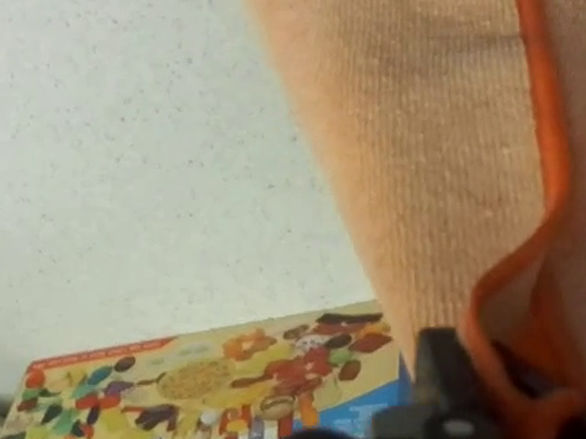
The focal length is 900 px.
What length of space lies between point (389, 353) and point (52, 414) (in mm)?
237

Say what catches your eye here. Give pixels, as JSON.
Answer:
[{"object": "towel", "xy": [408, 82]}]

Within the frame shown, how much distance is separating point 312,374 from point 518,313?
38.3cm

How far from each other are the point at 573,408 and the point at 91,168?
454mm

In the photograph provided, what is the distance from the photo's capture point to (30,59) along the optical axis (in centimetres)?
51.1

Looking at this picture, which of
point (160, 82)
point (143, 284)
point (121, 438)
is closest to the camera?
point (160, 82)

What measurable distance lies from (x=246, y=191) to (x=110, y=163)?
8.3 centimetres

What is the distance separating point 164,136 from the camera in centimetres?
53.2

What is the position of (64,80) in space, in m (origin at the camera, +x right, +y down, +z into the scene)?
(-0.128, -0.078, 0.516)

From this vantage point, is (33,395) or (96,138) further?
(33,395)

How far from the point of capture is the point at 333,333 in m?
0.57

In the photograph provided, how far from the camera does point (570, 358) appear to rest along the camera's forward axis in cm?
17.0

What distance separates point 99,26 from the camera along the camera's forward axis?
0.49 meters

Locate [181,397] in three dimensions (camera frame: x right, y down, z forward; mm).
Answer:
(-71, 115, 575)

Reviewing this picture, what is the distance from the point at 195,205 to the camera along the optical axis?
55.9cm

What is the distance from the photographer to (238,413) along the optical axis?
54.3 cm

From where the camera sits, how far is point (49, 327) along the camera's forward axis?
2.095 feet

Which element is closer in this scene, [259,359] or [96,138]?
[96,138]
